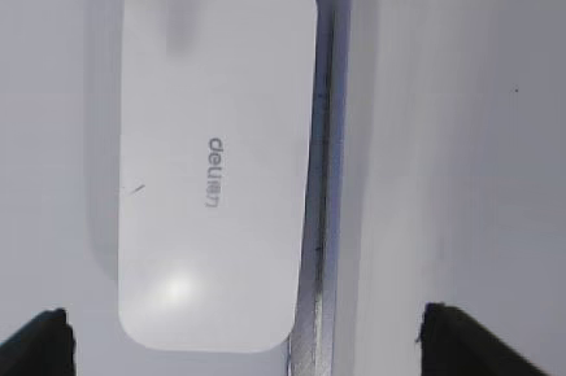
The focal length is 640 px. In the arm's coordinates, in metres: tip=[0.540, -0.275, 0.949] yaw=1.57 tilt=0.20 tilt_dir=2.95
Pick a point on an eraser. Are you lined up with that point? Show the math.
Eraser: pixel (242, 314)
Spot straight below the gripper: (230, 229)
Gap right in the image ≈ 0.003 m
Gap up in the image ≈ -0.029 m
Image right, in the arm's axes = (cos(yaw), sin(yaw)) = (cos(1.57), sin(1.57)) = (0.001, 1.000)
Image up, in the arm's axes = (-sin(yaw), cos(yaw)) = (-1.000, 0.001)
Move = gap right × image right + gap up × image up = 0.003 × (0.001, 1.000) + (-0.029) × (-1.000, 0.001) = (0.029, 0.003) m
Goal = tip + move = (0.540, -0.275) + (0.029, 0.003) = (0.569, -0.272) m
Distance to move = √(0.029² + 0.003²) = 0.029 m
Lined up (within 0.02 m)? 0.029 ≥ 0.02, so no
